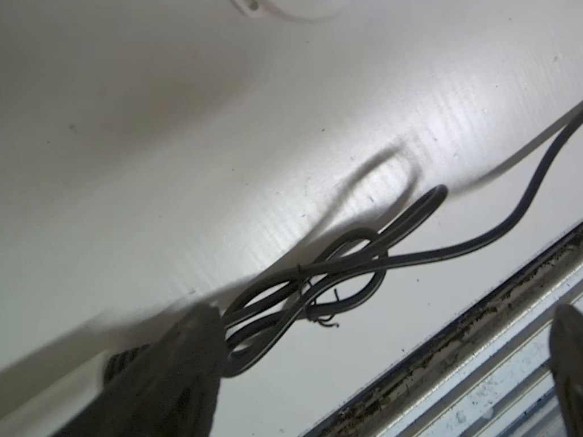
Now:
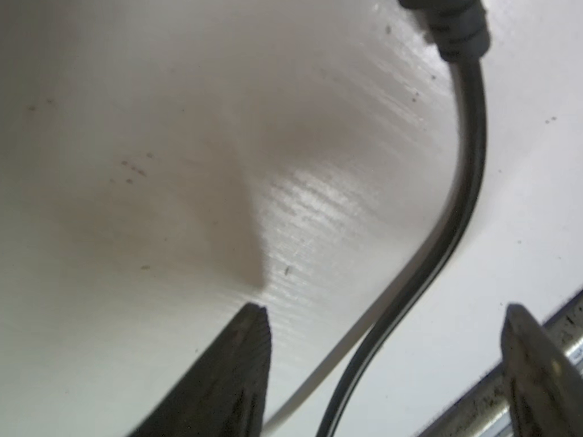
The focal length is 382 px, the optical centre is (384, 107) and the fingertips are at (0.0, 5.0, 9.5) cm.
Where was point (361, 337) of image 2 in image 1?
[558, 131]
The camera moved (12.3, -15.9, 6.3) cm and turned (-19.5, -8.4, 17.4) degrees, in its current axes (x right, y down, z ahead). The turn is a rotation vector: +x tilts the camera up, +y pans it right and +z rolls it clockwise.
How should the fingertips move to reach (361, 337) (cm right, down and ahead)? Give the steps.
Same point in image 1: (558, 131)
Lens distortion: small
With the camera's turn undone = (558, 131) rotated by (19.5, 8.4, -17.4) degrees = (623, -76)
Parallax in y = -76 - 337 = -413 px
Pixels from centre = -76 - 107 = -183 px
Depth = (focal length · move down - pixels from centre · move ahead) / parallax = (382 · (-15.9) - (-183) · 6.3) / (-413) = (-6073.8 - (-1152.9)) / (-413) = -4920.9 / (-413) = 11.9 cm
Right of the camera ≈ -0.7 cm
Down from the camera ≈ 6.7 cm
From the fingertips = (right, down, depth) - fingertips = (-0.7, 6.7, 11.9) - (0.0, 5.0, 9.5) = (-0.7, 1.7, 2.4) cm
Between the fingers? no
